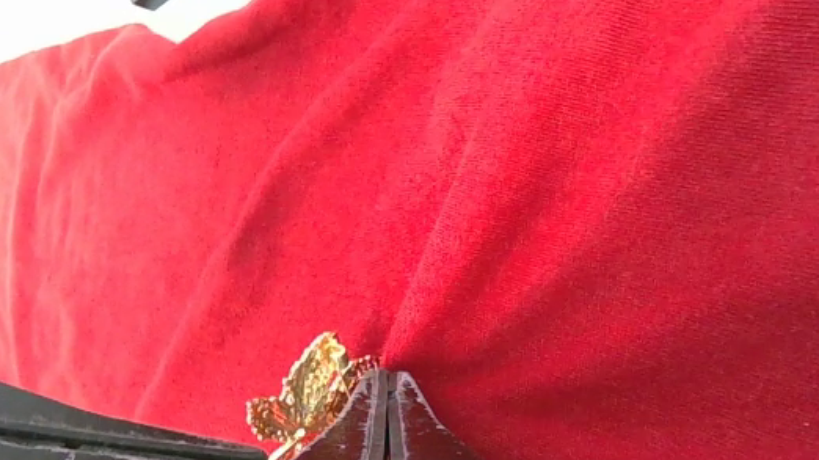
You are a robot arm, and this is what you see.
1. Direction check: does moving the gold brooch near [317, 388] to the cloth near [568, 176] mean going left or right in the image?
right
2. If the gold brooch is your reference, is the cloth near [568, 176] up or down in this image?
up
